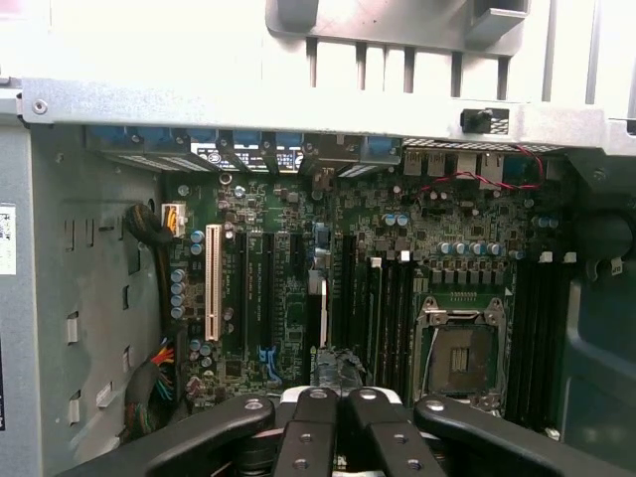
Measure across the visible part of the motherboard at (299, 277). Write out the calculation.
True size ≈ 27.4 cm
Edges: (171, 279), (516, 276)
Size in pixels = √((516 - 171)² + (279 - 276)²) = 345 px
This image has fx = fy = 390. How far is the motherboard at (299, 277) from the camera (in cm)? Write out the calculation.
Distance = focal length · true size / size in pixels = 390 · 27.4 / 345 = 31.0 cm
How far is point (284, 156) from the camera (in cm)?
19.9
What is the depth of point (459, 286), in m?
0.316
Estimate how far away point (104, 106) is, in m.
0.143
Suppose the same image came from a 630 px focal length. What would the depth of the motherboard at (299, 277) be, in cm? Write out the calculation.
Distance = focal length · true size / size in pixels = 630 · 27.4 / 345 = 50.0 cm
